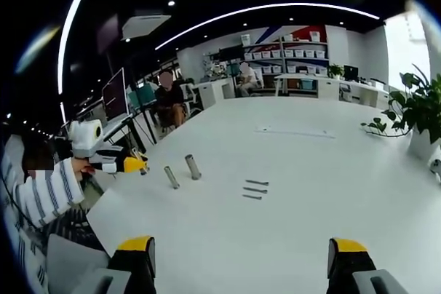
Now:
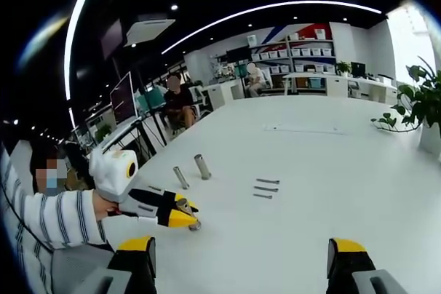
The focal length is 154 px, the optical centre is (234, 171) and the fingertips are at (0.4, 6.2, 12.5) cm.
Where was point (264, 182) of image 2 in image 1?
[253, 183]
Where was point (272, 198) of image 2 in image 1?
[262, 199]
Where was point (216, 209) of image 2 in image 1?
[207, 209]
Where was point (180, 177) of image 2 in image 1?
[170, 177]
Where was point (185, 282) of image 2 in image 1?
[180, 281]
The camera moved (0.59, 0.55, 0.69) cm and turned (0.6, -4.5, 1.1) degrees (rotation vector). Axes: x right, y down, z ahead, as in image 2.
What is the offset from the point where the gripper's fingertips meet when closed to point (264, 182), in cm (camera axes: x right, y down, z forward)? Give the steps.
Same point in image 1: (253, 183)
Lens distortion: small
Without the rotation = (253, 183) rotated by (-0.6, 4.5, -1.1) degrees = (266, 184)
Parallax in x = 266 - 264 = 2 px, too small to triangulate
Estimated depth ≈ 32.3 cm
Right of the camera = (x - centre x) × depth / focal length = (264 - 234) × 32.3 / 154 = 6.3 cm
Down from the camera = (y - centre y) × depth / focal length = (182 - 171) × 32.3 / 154 = 2.3 cm
Offset = (right, down, depth) - fingertips = (6.3, 2.3, 32.3) - (0.4, 6.2, 12.5) = (5.9, -3.9, 19.8) cm
Would the fingertips close on that exact spot? no
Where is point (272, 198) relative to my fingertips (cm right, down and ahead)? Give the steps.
Same point in image 1: (262, 199)
Lens distortion: small
Without the rotation = (262, 199) rotated by (-0.6, 4.5, -1.1) degrees = (275, 201)
Parallax in x = 275 - 272 = 3 px, too small to triangulate
Estimated depth ≈ 28.3 cm
Right of the camera ≈ 7.3 cm
Down from the camera ≈ 5.0 cm
Offset = (right, down, depth) - fingertips = (7.3, 5.0, 28.3) - (0.4, 6.2, 12.5) = (6.9, -1.2, 15.8) cm
Would the fingertips close on that exact spot? no
